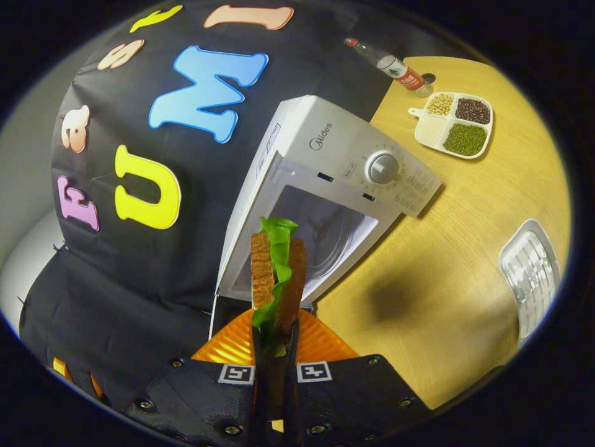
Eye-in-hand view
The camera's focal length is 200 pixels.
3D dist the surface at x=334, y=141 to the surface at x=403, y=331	12.4 in
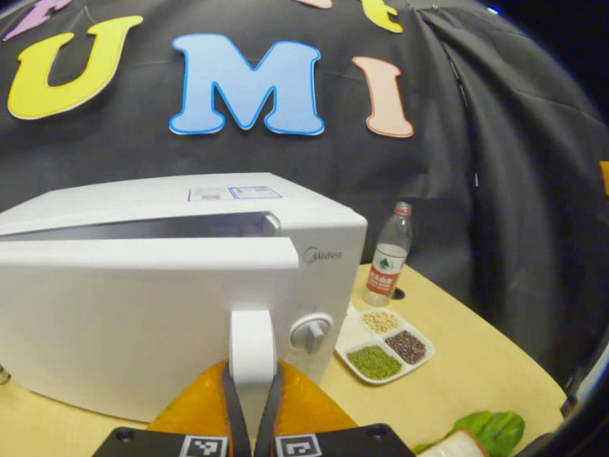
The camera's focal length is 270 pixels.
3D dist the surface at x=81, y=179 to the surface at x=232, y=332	20.3 in
